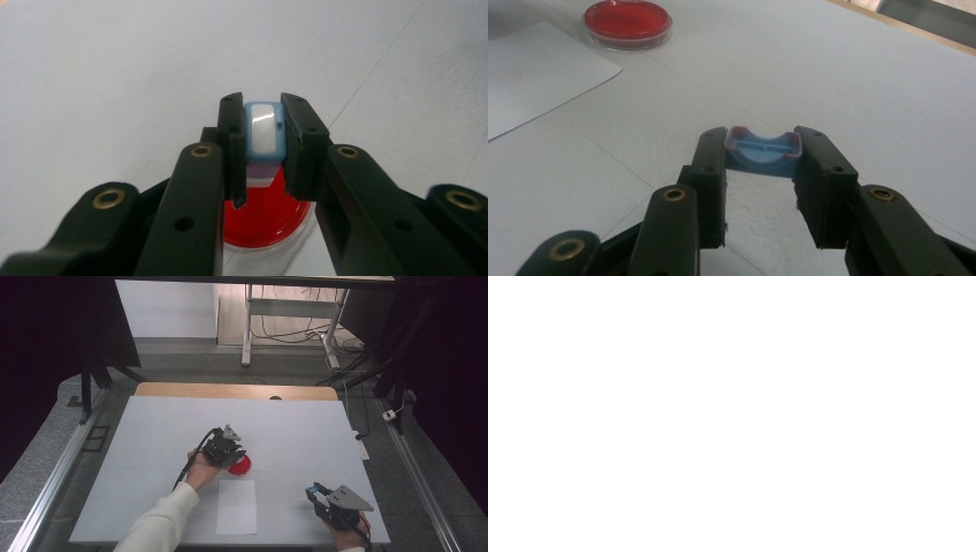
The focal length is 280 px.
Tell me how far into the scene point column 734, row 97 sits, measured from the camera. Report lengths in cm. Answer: 22.3cm
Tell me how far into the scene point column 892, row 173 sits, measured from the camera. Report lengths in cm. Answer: 19.1cm
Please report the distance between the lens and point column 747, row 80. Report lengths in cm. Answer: 24.0cm
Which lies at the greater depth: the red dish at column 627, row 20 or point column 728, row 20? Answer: point column 728, row 20
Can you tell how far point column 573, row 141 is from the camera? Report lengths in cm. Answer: 17.1cm
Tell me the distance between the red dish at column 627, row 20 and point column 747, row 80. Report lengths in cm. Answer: 12.5cm
